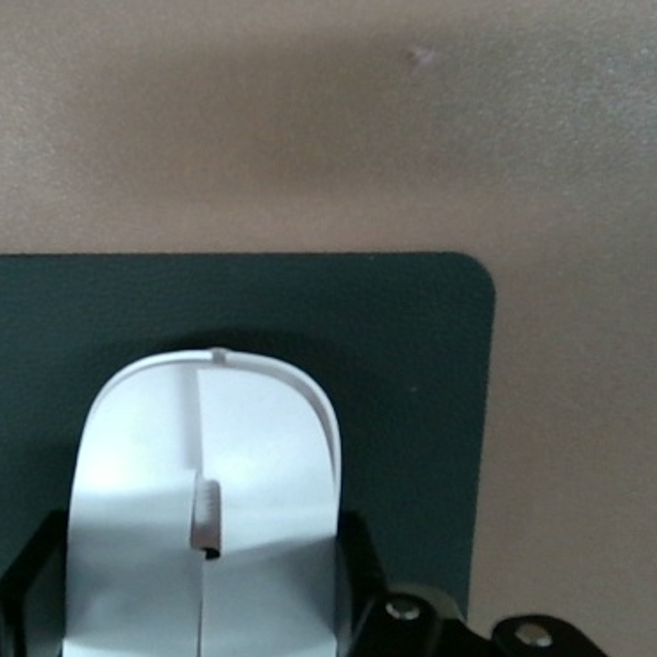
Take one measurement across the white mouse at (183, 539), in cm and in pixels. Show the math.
True size ≈ 5.3 cm
Endpoints: (66, 539), (336, 539)
Size in the image = 336 − 66 = 270 px
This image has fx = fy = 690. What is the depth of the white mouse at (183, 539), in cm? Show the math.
Distance from the camera = focal length × true size ÷ size in the image = 690 × 5.3 ÷ 270 = 13.5 cm
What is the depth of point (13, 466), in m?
0.160
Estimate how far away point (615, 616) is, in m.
0.174
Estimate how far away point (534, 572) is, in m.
0.170
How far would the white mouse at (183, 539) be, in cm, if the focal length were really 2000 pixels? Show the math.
Distance from the camera = focal length × true size ÷ size in the image = 2000 × 5.3 ÷ 270 = 39.3 cm
